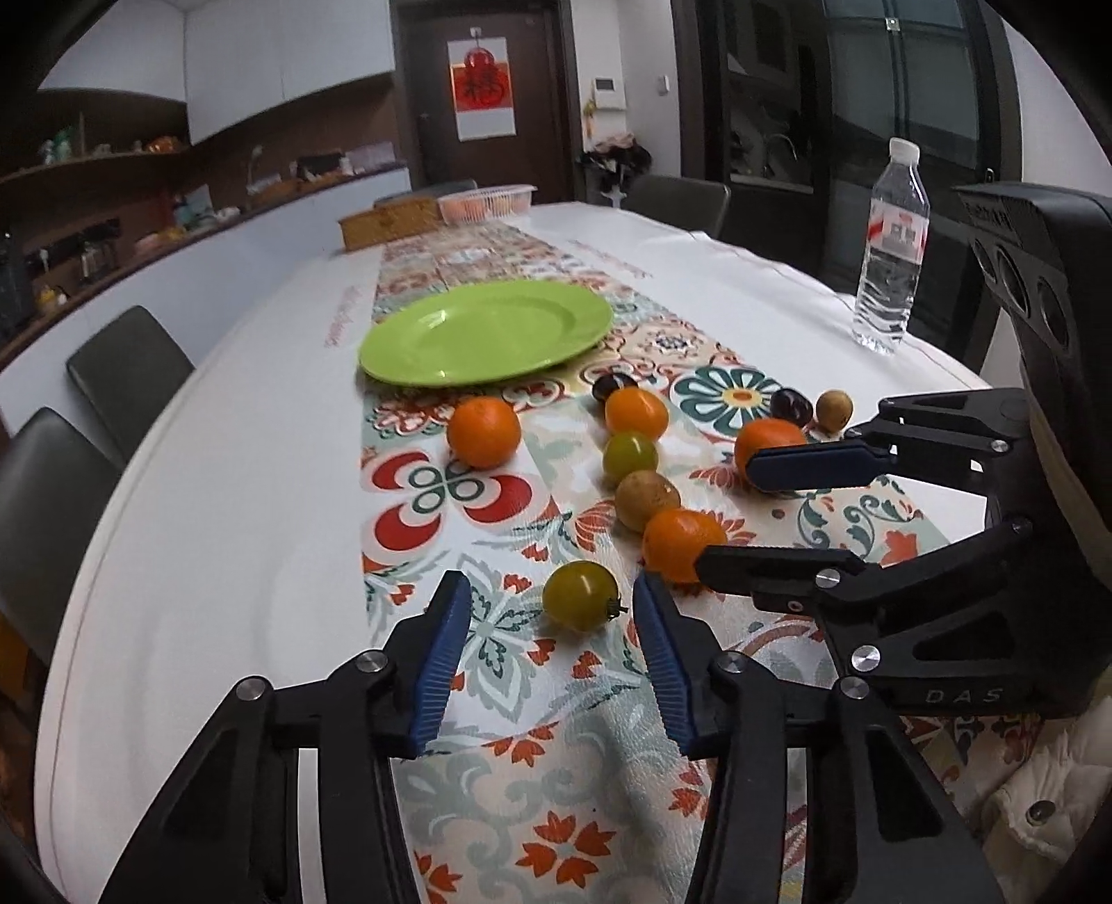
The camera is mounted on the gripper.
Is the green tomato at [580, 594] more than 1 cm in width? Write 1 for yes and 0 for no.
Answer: 1
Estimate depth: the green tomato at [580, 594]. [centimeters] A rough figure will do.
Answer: 14 cm.
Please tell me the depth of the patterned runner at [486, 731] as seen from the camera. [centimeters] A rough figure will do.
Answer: 13 cm.
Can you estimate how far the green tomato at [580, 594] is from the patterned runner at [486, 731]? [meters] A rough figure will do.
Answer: 0.06 m.
